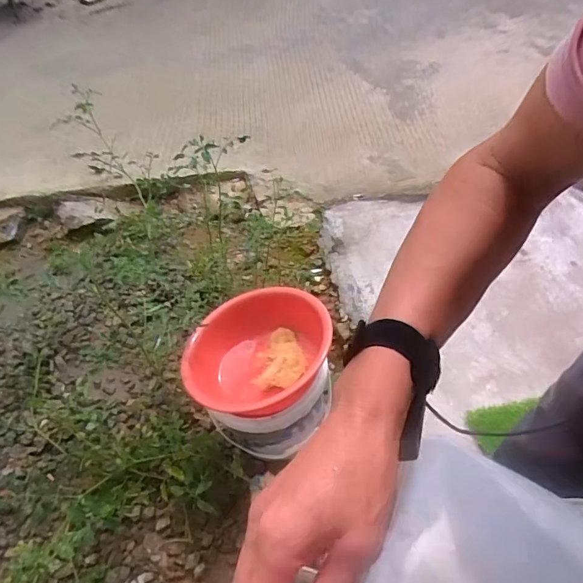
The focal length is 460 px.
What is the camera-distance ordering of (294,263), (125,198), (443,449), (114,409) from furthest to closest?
(125,198) → (294,263) → (114,409) → (443,449)

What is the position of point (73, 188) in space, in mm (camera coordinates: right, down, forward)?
(-858, -406, 1806)

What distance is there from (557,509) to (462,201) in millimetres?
335

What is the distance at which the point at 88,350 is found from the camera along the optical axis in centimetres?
140.8

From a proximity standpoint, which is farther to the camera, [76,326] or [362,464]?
[76,326]

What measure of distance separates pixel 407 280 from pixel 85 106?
5.950 feet

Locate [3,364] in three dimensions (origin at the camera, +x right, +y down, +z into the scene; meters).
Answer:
(-0.863, 0.218, 1.365)

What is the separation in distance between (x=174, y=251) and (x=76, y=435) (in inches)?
26.90

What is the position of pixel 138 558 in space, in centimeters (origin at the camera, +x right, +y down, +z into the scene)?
(-35.1, 61.1, 104.3)

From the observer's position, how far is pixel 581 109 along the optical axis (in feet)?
0.932

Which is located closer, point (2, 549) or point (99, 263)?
point (2, 549)

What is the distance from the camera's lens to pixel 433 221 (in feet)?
1.139

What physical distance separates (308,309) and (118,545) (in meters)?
0.702

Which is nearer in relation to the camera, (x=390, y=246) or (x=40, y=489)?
(x=40, y=489)

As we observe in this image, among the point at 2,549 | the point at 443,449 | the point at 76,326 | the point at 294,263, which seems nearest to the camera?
the point at 443,449

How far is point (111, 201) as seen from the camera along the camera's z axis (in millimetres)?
1744

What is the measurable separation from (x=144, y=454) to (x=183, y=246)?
0.724 m

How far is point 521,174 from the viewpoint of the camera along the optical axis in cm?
32.7

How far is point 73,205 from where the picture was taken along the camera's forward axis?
175.8 centimetres

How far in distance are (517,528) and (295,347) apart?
65.1 centimetres

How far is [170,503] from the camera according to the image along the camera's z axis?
3.646 ft

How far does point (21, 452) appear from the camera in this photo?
1.185m

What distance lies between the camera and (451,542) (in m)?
0.400
